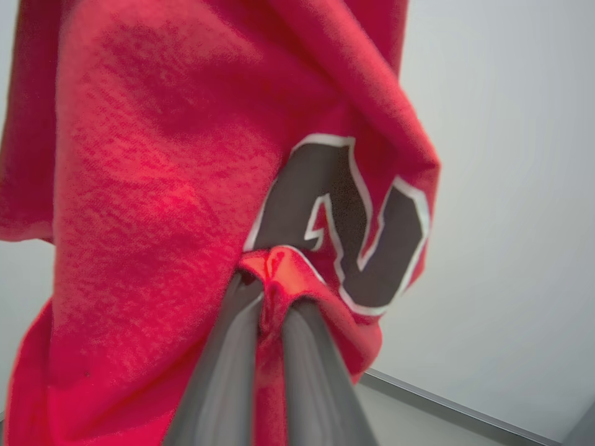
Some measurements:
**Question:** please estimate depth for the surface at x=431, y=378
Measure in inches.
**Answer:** The depth is 25.9 in.

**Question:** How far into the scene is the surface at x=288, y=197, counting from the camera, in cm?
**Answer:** Approximately 10.8 cm.

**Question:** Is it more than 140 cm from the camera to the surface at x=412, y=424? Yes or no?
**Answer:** No.

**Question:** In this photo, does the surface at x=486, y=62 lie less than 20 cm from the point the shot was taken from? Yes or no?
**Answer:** No.

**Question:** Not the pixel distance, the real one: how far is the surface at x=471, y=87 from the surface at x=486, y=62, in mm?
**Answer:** They're about 36 mm apart.

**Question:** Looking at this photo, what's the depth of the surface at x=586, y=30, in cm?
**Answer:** 40.9 cm from the camera.

